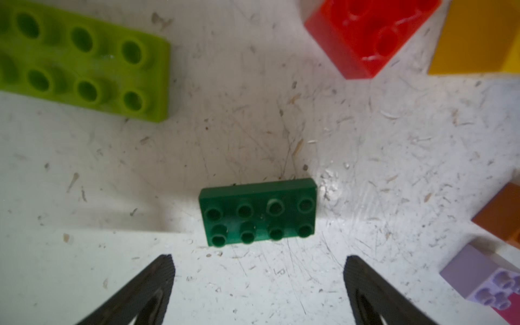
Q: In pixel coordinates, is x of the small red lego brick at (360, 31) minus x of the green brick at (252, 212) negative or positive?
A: positive
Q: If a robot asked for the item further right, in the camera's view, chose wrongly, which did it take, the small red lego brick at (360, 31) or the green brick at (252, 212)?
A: the green brick
